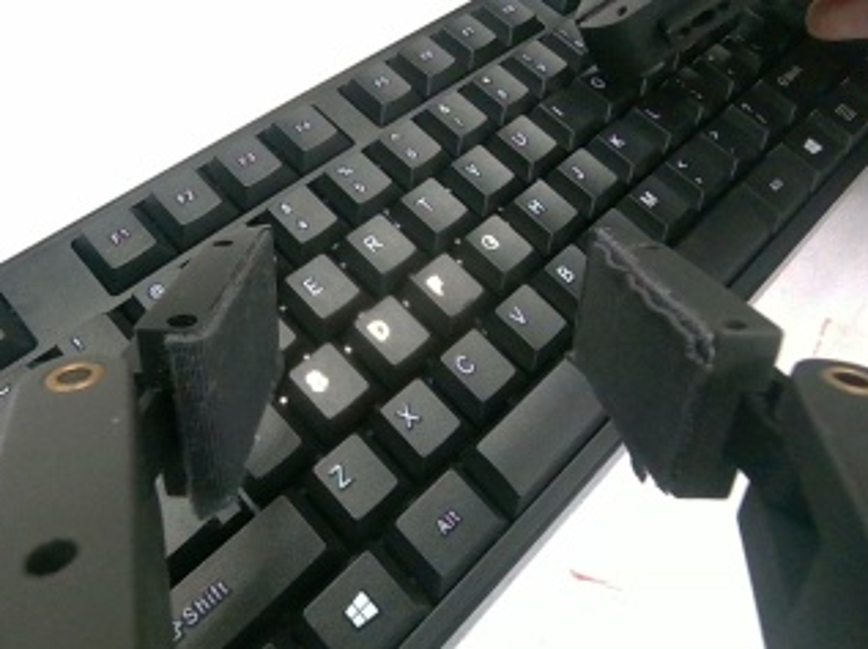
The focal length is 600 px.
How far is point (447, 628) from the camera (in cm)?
11.6
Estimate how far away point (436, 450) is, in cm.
12.6
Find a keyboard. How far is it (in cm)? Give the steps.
Location: (431, 176)
Edges: (352, 70), (586, 482)
Size in pixels = √((586 − 352)² + (482 − 70)²) = 474 px
Actual size ≈ 12.8 cm
Distance from the camera = focal length × actual size / size in pixels = 600 × 12.8 / 474 = 16.2 cm
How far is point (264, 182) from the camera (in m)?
0.151
